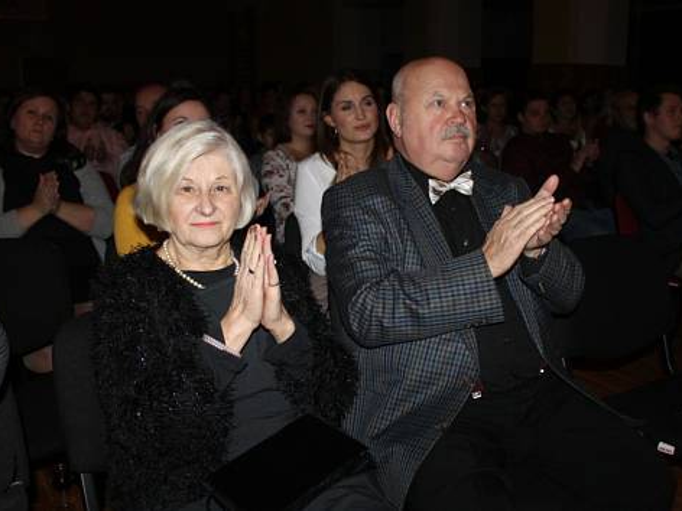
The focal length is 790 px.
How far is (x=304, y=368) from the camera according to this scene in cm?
200

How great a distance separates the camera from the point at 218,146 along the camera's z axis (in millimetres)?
2034

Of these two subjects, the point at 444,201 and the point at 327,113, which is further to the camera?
the point at 327,113

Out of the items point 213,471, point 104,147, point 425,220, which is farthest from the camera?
point 104,147

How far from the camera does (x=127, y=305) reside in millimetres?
1892

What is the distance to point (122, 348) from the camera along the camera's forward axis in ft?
6.04

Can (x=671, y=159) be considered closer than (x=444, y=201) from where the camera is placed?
No

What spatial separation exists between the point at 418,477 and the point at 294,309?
0.53 metres

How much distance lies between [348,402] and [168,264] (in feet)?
1.92

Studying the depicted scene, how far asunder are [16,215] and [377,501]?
225cm

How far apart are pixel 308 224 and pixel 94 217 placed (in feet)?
3.45

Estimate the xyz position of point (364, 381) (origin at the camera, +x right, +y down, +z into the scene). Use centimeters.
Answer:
(7, 35, 218)

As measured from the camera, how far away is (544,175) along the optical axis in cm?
510

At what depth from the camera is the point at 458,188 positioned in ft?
7.58

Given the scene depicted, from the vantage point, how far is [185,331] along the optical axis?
6.19ft

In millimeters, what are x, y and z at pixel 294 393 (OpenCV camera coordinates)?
(-118, 346, 1992)

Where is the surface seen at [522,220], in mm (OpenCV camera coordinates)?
(440, -86, 1920)

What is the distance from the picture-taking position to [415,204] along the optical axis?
7.34 feet

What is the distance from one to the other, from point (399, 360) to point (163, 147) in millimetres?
821

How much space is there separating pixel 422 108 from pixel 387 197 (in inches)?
10.9

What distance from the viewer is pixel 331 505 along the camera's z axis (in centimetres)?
188

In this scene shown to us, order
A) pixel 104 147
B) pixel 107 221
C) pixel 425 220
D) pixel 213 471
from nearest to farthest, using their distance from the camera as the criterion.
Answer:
pixel 213 471 < pixel 425 220 < pixel 107 221 < pixel 104 147

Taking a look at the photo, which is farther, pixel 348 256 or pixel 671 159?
pixel 671 159
